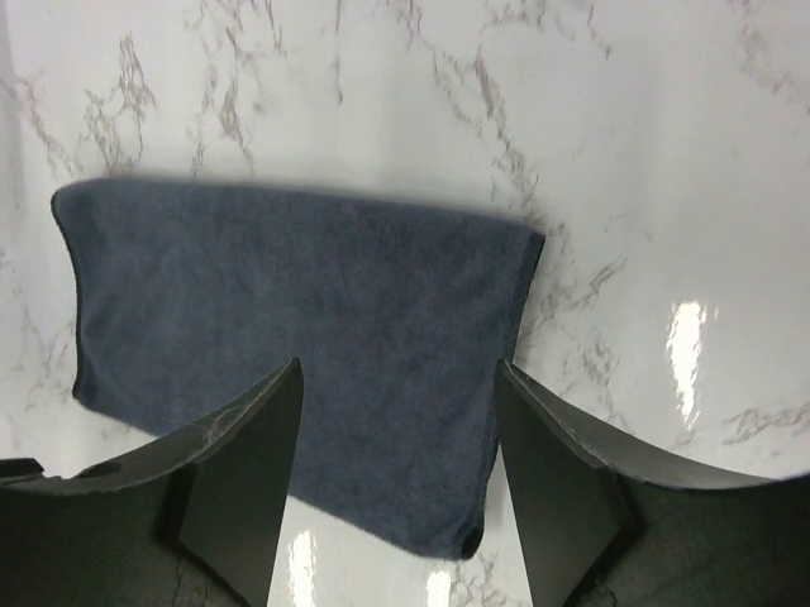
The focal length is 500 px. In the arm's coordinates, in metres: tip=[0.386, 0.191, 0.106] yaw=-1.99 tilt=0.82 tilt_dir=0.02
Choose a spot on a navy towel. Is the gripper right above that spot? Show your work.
Navy towel: pixel (209, 283)
Where the gripper would land: (480, 321)
Gap right in the picture: about -0.161 m
Gap up in the picture: about 0.014 m
Picture right, in the arm's axes = (cos(yaw), sin(yaw)) = (cos(-1.99), sin(-1.99)) = (-0.407, -0.913)
Picture up, in the arm's axes = (-sin(yaw), cos(yaw)) = (0.913, -0.407)
Move = gap right * picture right + gap up * picture up = -0.161 * (-0.407, -0.913) + 0.014 * (0.913, -0.407) = (0.078, 0.141) m
Goal = tip + move = (0.386, 0.191) + (0.078, 0.141) = (0.464, 0.332) m
Distance to move = sqrt(0.078^2 + 0.141^2) = 0.161 m
Lined up (within 0.02 m)? 0.161 >= 0.02, so no
